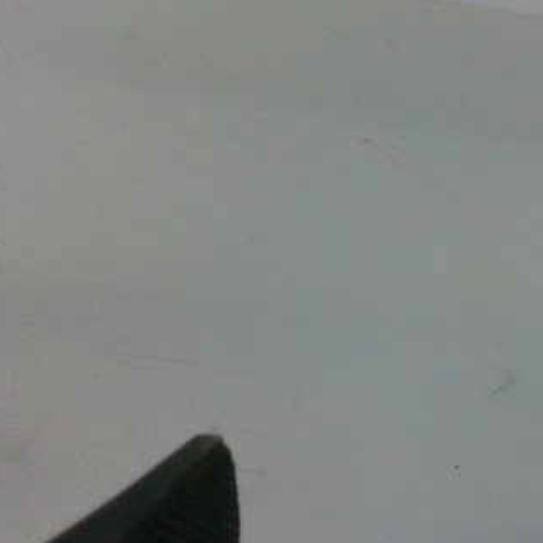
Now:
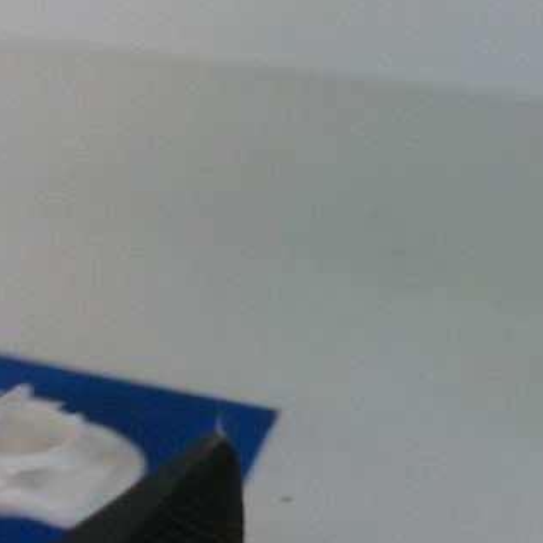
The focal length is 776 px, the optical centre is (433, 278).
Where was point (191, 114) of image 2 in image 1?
out of view
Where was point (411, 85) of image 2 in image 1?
out of view
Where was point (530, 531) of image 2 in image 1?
[286, 272]
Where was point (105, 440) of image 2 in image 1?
out of view
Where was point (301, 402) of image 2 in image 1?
[27, 163]
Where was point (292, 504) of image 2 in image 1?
[0, 242]
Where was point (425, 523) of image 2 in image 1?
[165, 263]
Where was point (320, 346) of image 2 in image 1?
[58, 121]
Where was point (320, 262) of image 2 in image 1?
[70, 58]
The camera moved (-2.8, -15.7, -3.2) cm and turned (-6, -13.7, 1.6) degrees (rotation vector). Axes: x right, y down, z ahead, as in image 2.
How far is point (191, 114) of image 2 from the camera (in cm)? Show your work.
Match in image 1: out of view, so can't triangulate
Estimated depth ≈ 60.2 cm
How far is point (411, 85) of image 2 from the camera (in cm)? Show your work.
Match in image 1: out of view, so can't triangulate
Estimated depth ≈ 62.3 cm
